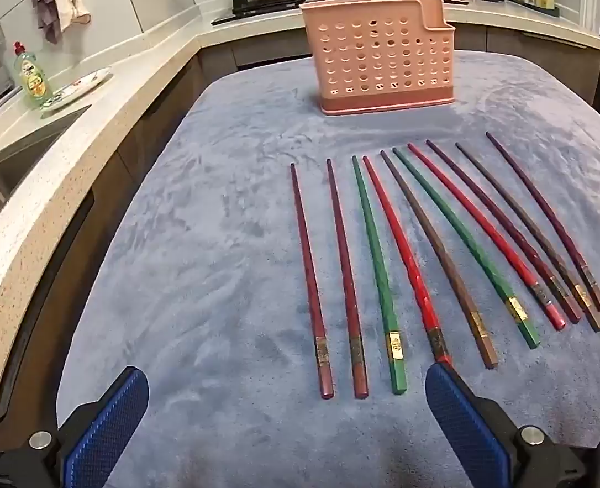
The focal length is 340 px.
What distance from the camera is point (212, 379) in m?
0.208

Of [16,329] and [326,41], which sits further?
[326,41]

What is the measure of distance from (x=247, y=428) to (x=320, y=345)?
0.069 m

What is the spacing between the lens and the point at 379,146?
1.155ft

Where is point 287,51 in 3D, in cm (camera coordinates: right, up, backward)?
(-2.8, 51.6, -80.7)

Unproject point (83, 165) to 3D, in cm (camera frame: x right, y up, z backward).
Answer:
(-26.0, 10.0, -34.4)

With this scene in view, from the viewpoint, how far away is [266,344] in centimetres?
22.0

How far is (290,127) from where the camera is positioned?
41.4 centimetres

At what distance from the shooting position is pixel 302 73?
549mm

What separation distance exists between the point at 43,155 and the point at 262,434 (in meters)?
0.483

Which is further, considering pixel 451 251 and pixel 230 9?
pixel 230 9

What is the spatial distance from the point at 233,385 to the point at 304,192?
0.188 m

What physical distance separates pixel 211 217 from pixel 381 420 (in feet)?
0.771

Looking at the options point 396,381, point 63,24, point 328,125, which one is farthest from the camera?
point 63,24

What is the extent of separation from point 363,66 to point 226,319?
13.00 inches

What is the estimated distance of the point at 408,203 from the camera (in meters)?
0.287

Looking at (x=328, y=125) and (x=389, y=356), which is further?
(x=328, y=125)

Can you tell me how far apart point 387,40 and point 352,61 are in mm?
51

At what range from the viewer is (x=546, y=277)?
0.209 metres

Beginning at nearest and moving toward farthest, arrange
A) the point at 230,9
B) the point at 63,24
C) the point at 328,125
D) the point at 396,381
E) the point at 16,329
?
1. the point at 396,381
2. the point at 16,329
3. the point at 328,125
4. the point at 63,24
5. the point at 230,9

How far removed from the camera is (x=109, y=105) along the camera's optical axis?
0.454 m

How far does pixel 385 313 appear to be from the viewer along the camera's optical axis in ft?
0.707

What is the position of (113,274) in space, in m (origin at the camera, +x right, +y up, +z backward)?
(-0.180, -0.027, -0.293)
